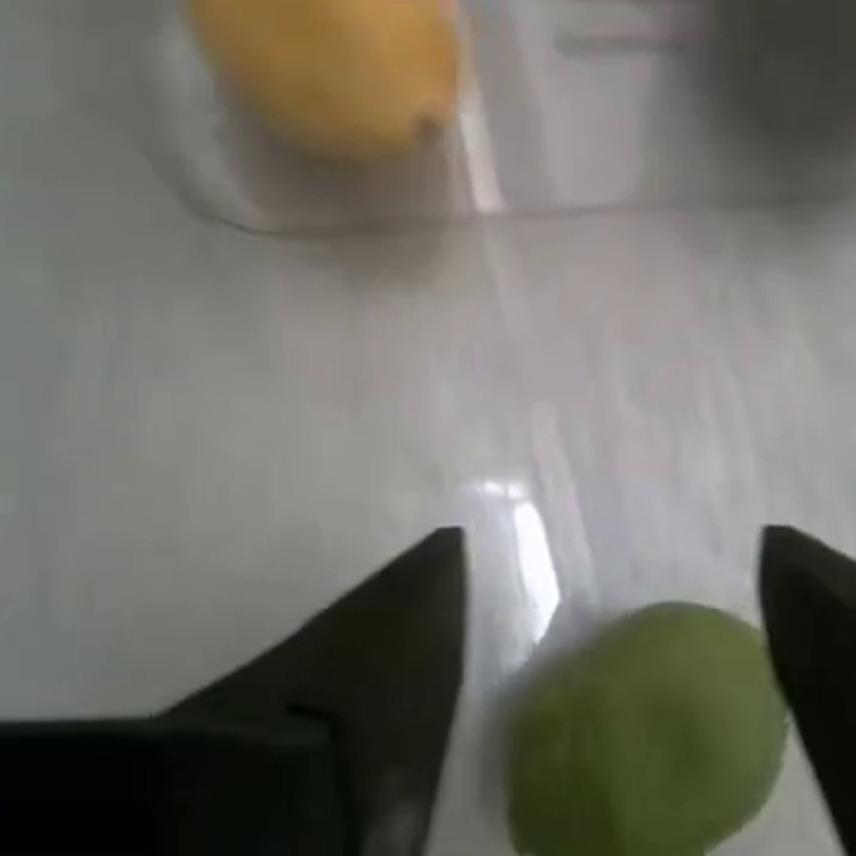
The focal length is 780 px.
estimated depth of the small round green fruit at (650,724) - 133 mm
gripper-frame in-plane TCP move to the small round green fruit at (650,724) - right by 8 mm, then down by 38 mm
